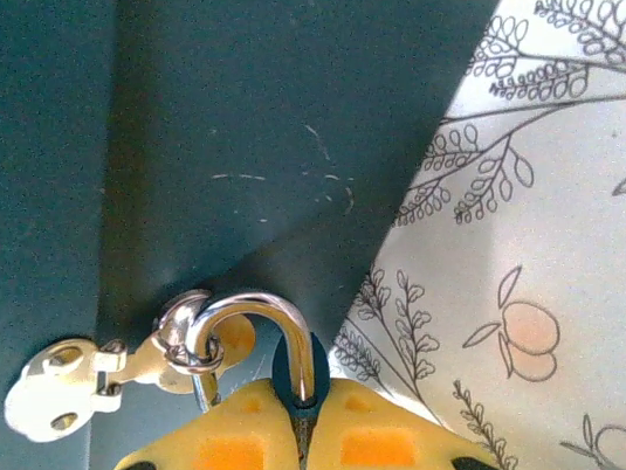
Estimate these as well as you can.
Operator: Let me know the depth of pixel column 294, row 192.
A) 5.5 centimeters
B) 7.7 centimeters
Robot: B)
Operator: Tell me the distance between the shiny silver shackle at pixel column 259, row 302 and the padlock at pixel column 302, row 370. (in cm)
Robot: 1.6 centimeters
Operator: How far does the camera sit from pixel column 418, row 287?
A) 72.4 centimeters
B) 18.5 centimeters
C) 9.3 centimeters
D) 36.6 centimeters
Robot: C)
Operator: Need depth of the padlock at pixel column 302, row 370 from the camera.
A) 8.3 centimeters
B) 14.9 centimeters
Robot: A)
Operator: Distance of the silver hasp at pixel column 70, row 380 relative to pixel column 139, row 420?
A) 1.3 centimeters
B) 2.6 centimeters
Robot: B)
